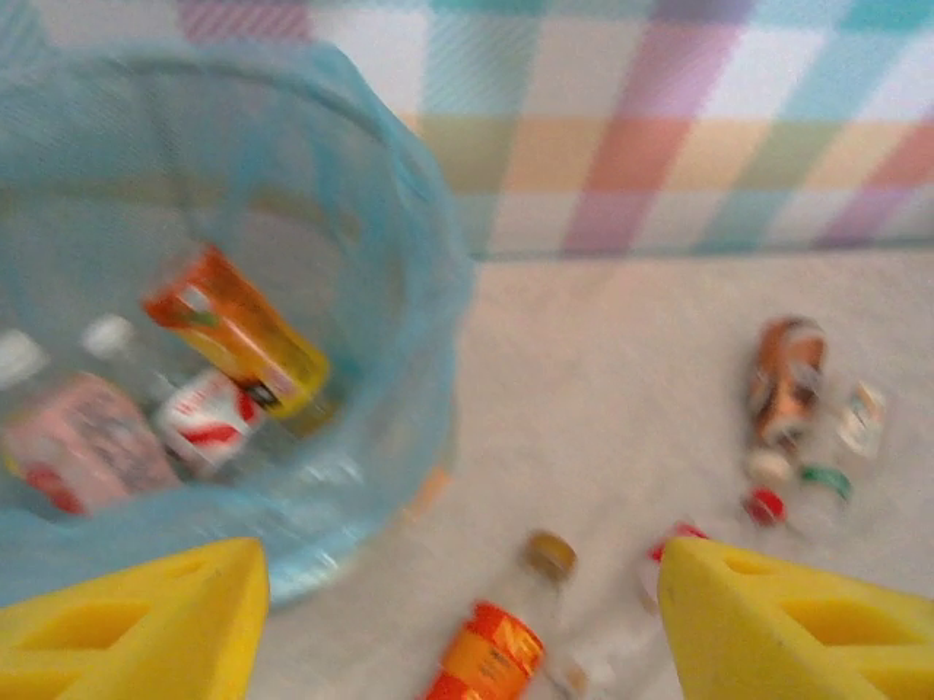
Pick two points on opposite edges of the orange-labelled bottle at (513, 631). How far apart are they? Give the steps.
Physical size ~ 5.3 cm
Edges: (475, 608), (544, 650)
Size in the image = sqrt((544 - 475)**2 + (650 - 608)**2) = 81 px
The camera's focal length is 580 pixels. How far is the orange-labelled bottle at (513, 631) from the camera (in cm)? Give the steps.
Distance = focal length * physical size / size in the image = 580 * 5.3 / 81 = 38.0 cm
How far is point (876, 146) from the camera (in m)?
0.612
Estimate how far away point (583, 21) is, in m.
0.443
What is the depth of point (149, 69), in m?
0.297
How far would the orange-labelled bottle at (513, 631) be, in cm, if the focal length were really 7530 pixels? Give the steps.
Distance = focal length * physical size / size in the image = 7530 * 5.3 / 81 = 492.7 cm
